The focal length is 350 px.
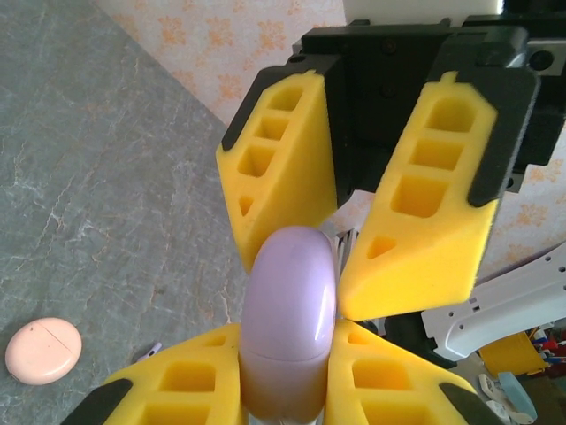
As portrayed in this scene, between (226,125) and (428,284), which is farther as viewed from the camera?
(226,125)

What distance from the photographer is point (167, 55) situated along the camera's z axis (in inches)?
25.93

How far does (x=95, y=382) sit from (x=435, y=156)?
325 millimetres

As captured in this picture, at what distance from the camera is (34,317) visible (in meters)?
0.29

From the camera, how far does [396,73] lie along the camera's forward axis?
4.72 inches

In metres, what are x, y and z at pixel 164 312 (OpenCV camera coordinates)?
(-0.121, 0.106, 0.369)

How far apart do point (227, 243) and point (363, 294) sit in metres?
0.42

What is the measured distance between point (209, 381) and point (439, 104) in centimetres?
8.6

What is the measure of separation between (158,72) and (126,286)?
0.40 meters

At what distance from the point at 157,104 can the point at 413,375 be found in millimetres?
564

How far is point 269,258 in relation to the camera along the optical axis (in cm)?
7.5

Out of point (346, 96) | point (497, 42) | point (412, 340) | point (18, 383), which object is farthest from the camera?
point (412, 340)

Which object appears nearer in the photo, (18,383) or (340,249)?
(18,383)

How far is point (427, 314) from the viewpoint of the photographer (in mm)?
433

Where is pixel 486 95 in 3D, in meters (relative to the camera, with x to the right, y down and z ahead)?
(0.052, -0.029, 0.085)

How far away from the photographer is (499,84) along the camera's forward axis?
3.37 inches

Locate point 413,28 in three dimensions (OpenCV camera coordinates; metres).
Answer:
(0.044, -0.060, 0.113)

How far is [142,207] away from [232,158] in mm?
349

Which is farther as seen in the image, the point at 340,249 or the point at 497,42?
the point at 340,249

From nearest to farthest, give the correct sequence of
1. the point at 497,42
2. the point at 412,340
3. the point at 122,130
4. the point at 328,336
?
the point at 328,336, the point at 497,42, the point at 412,340, the point at 122,130

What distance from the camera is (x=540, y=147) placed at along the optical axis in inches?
4.56

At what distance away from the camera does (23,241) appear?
1.027 feet

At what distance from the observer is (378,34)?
11.5 cm
